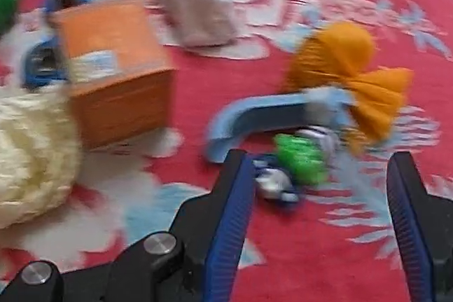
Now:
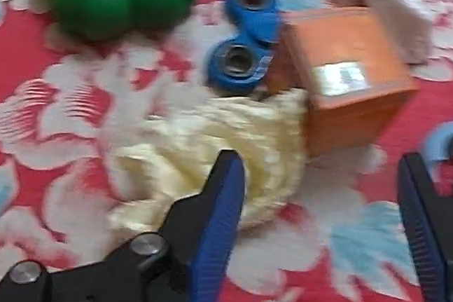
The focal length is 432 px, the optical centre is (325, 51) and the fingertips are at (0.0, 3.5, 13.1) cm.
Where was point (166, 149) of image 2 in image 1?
out of view
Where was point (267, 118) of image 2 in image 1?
[34, 108]
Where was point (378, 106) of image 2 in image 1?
[136, 89]
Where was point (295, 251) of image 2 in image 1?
[92, 233]
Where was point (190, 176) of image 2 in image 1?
out of view
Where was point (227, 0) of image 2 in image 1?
[47, 6]
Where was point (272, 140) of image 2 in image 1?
[45, 128]
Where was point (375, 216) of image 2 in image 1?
[167, 198]
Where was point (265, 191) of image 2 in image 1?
[48, 176]
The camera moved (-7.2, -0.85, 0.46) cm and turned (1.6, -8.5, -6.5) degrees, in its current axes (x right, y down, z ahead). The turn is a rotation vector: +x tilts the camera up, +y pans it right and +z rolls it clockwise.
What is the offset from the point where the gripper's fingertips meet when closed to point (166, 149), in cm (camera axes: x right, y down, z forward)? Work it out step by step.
In image 1: out of view, so can't triangulate
Estimated depth: about 13.9 cm
Right of the camera: about -5.5 cm
Down from the camera: about 3.4 cm
From the fingertips = (right, down, depth) - fingertips = (-5.5, 3.4, 13.9) - (0.0, 3.5, 13.1) = (-5.5, -0.1, 0.8) cm
Would closing now pinch that exact spot? no
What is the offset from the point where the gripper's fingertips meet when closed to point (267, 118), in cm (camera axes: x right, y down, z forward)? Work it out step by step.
In image 1: (34, 108)
Lens distortion: too large to triangulate
Estimated depth: about 14.7 cm
Right of the camera = (x - centre x) * depth / focal length = (267 - 325) * 14.7 / 432 = -2.0 cm
Down from the camera = (y - centre y) * depth / focal length = (118 - 51) * 14.7 / 432 = 2.3 cm
From the fingertips = (right, down, depth) - fingertips = (-2.0, 2.3, 14.7) - (0.0, 3.5, 13.1) = (-2.0, -1.2, 1.6) cm
Would closing now pinch that exact spot? no
